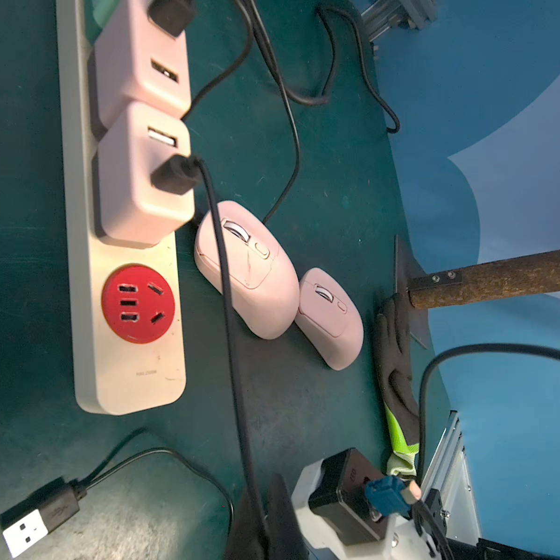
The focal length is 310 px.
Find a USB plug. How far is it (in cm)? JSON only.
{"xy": [172, 174], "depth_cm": 11.1}
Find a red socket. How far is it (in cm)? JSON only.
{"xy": [136, 304], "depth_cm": 14.8}
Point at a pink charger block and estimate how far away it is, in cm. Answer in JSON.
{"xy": [140, 179], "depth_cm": 11.3}
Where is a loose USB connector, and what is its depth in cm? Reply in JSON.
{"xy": [39, 517], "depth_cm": 13.4}
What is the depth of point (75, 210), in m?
0.144
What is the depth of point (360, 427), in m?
0.349
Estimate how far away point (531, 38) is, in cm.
44.5
